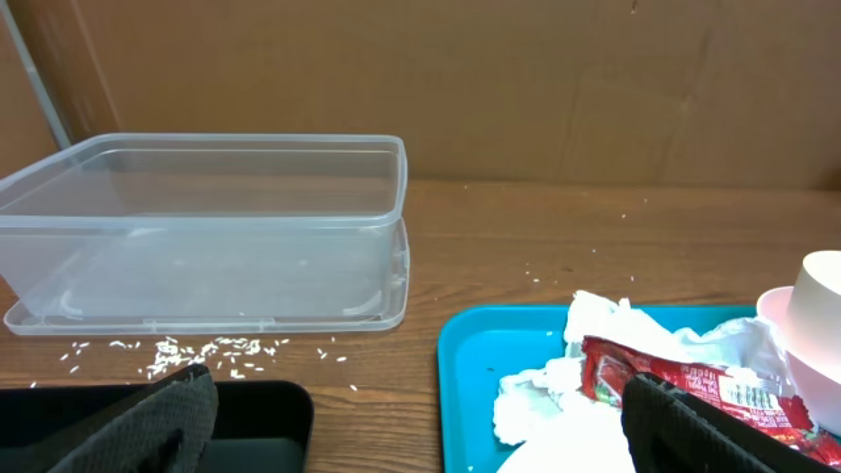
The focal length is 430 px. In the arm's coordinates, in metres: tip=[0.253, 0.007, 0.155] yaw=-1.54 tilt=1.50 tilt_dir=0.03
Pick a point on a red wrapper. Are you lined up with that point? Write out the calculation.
Red wrapper: at (775, 414)
Where the gripper would land, going straight down: below the picture
Error right in the picture ≈ 0.222 m
Error up in the picture ≈ 0.105 m
Picture right, in the arm's axes = (cos(yaw), sin(yaw)) = (cos(-1.54), sin(-1.54)) = (0.031, -1.000)
Picture up, in the arm's axes = (-sin(yaw), cos(yaw)) = (1.000, 0.031)
Move = error right × picture right + error up × picture up = 0.222 × (0.031, -1.000) + 0.105 × (1.000, 0.031) = (0.112, -0.219) m
Target = tip + move = (0.253, 0.007) + (0.112, -0.219) = (0.365, -0.212) m
Length of the move = √(0.112² + (-0.219)²) = 0.246 m
Lined up (within 0.02 m)? 0.246 ≥ 0.02, so no
